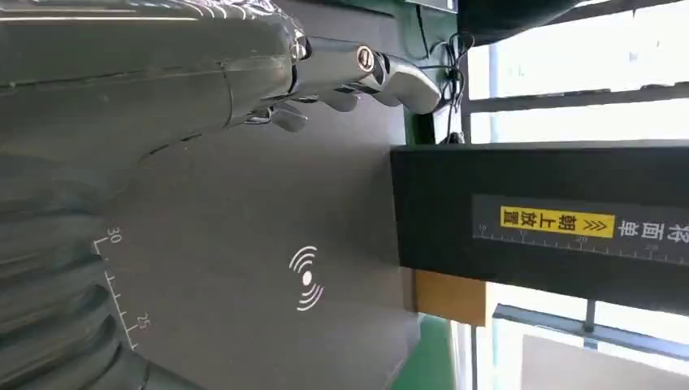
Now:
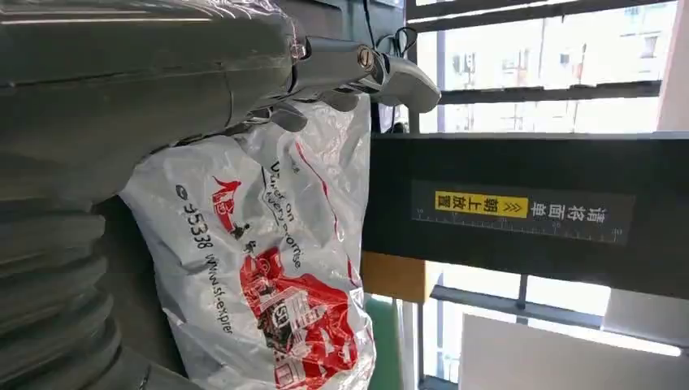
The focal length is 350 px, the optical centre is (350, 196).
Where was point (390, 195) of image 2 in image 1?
[448, 211]
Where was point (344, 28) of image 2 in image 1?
[396, 35]
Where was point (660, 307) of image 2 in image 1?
out of view
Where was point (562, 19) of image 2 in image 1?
[633, 13]
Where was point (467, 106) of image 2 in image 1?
[522, 112]
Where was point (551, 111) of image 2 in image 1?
[618, 116]
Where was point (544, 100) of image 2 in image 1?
[610, 103]
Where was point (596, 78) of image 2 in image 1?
[674, 77]
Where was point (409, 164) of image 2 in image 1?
[469, 177]
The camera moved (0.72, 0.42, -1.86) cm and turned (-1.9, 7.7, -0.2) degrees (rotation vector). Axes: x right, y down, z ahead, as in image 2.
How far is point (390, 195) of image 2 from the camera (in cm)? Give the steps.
Same point in image 1: (448, 211)
Lens distortion: small
Without the rotation = (448, 211) rotated by (1.9, -7.7, 0.2) degrees = (399, 199)
Disparity in x = 399 − 390 = 9 px, too small to triangulate
Depth by eye ≈ 36.5 cm
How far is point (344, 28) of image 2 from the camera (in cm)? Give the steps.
Same point in image 1: (396, 35)
Lens distortion: small
Without the rotation = (396, 35) rotated by (1.9, -7.7, 0.2) degrees = (350, 22)
Disparity in x = 350 − 344 = 6 px, too small to triangulate
Depth by eye ≈ 38.3 cm
